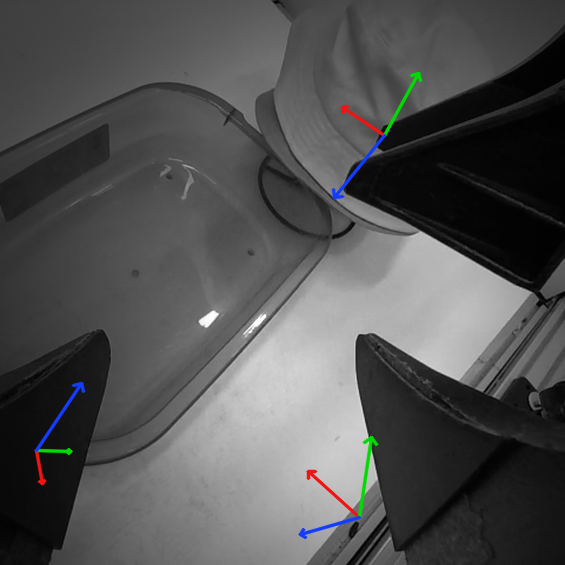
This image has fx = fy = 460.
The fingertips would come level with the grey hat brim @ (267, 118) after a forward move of 34.1 centimetres.
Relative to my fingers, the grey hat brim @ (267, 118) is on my right.
